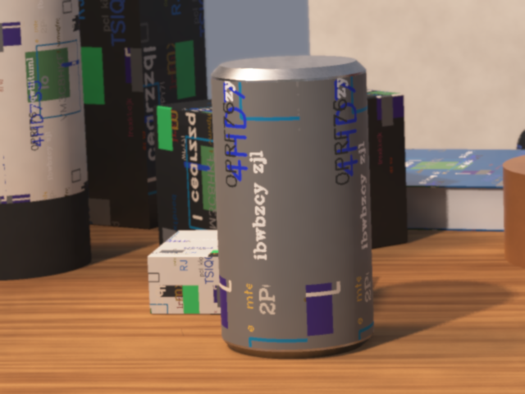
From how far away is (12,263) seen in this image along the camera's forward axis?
1.030 m

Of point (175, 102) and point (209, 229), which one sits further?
point (175, 102)

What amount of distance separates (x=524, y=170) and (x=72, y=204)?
9.22 inches

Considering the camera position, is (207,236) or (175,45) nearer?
(207,236)

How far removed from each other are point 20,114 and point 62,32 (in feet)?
0.160

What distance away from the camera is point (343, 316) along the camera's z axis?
84.1cm

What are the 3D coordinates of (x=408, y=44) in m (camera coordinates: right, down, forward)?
(0.157, -0.164, 2.167)

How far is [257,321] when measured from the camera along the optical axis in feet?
2.756

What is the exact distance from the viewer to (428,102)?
2174 mm

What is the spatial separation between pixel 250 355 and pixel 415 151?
432 mm

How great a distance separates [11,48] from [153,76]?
0.157m

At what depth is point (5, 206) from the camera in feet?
3.362

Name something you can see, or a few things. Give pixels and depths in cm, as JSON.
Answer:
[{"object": "can", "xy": [293, 205], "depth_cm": 82.7}]

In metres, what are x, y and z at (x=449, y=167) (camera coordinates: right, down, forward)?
(0.111, -0.018, 1.188)

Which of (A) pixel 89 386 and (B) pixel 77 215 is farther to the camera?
(B) pixel 77 215

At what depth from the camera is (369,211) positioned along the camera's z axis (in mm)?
855

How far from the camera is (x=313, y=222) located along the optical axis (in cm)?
83.0

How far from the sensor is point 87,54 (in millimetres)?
1167
